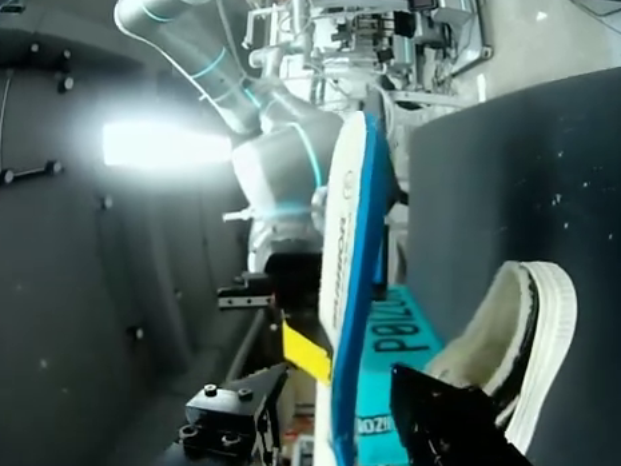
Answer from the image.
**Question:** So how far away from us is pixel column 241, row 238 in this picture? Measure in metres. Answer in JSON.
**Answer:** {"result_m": 5.153}

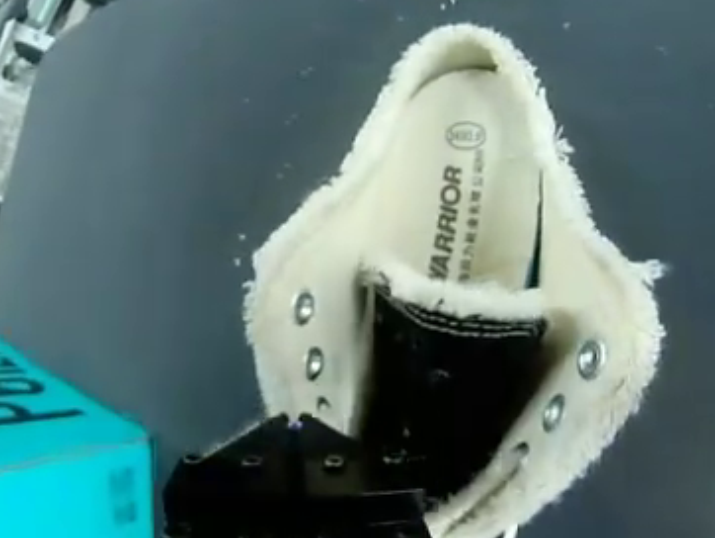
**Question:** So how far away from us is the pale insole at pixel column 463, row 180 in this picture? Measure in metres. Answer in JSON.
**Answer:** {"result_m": 0.163}

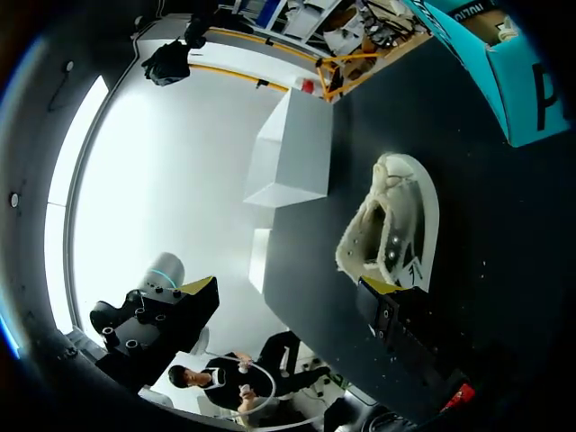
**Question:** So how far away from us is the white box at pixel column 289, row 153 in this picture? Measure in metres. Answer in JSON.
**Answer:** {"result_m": 0.432}

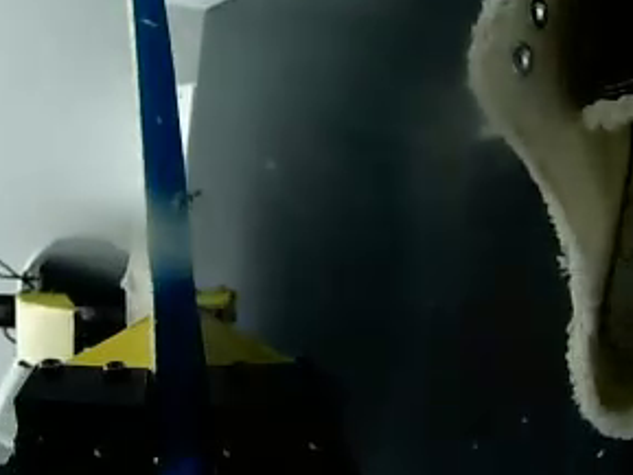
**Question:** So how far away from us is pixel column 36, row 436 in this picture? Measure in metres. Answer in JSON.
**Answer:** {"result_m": 0.067}

